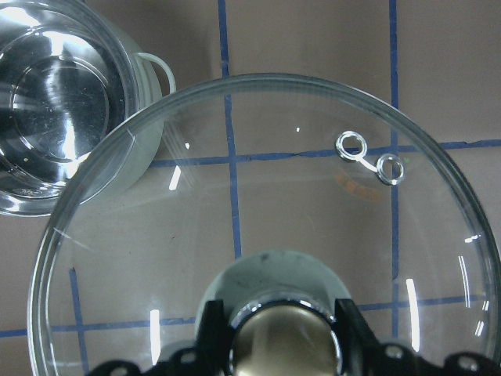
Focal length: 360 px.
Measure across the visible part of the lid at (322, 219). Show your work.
True size ≈ 22.4 cm
Opposite edges: (47, 228), (484, 215)
Size in pixels = √((484 - 47)² + (228 - 215)²) = 437 px
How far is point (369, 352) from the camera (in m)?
0.12
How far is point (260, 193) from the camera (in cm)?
53.5
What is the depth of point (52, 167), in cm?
47.0
